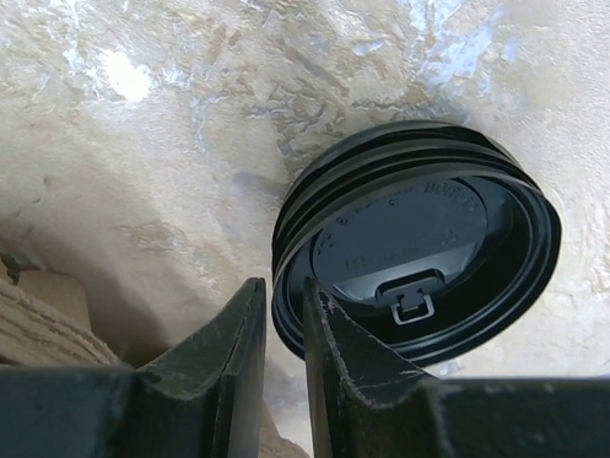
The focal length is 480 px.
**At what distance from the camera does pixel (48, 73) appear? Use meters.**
0.137

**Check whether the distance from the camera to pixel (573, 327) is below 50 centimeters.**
yes

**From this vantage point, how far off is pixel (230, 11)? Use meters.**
0.134

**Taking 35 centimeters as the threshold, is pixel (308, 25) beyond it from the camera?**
no

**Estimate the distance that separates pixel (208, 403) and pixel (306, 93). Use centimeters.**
12.2

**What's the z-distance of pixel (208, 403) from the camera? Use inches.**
1.8

